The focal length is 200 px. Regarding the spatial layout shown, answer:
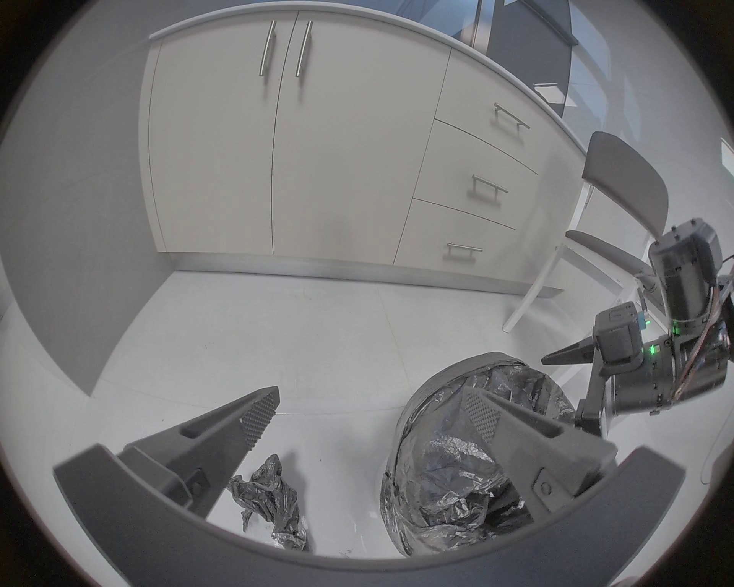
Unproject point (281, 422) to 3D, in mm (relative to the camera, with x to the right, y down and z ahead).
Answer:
(-159, 238, 311)

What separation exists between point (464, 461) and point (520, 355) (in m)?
0.67

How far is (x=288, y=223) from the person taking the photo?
50.3cm

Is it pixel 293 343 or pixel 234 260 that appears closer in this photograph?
pixel 293 343

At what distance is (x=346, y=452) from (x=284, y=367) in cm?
22.0

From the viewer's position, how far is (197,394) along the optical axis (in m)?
0.30

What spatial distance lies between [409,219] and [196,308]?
67.4cm

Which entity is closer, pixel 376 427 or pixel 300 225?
pixel 376 427

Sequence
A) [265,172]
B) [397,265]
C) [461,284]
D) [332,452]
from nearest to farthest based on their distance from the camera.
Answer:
1. [332,452]
2. [265,172]
3. [397,265]
4. [461,284]

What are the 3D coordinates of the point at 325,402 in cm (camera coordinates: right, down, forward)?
(-8.2, 21.7, 36.2)

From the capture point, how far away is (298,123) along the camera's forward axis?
35.3cm

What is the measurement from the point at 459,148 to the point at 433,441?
0.63 metres

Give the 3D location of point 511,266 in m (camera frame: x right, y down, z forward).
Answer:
(0.620, -0.121, 0.728)

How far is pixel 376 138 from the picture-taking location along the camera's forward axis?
0.40 metres

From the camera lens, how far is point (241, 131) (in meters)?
0.33

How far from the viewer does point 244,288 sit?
57.5cm

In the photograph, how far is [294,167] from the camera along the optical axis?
41.7 cm

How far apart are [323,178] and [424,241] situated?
13.99 inches

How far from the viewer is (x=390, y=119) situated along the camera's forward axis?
1.239ft

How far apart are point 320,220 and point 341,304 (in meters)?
0.26

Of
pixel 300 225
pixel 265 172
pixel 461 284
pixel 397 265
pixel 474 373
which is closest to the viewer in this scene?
pixel 474 373

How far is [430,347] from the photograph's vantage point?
1.757 ft

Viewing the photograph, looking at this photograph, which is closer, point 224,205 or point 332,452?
point 332,452
